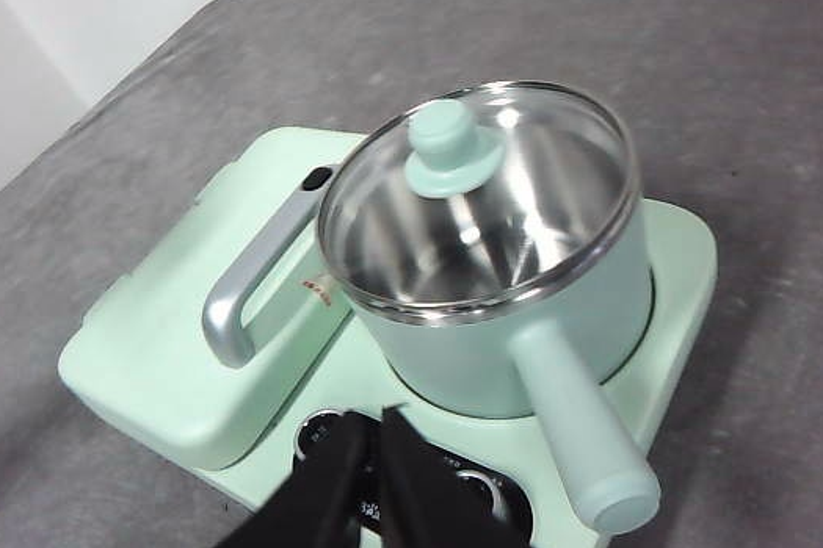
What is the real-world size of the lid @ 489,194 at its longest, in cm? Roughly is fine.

15 centimeters

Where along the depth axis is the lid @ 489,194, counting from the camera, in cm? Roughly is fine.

32 centimeters

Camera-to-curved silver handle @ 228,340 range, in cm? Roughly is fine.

39 centimeters

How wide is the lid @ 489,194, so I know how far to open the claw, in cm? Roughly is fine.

10 centimeters

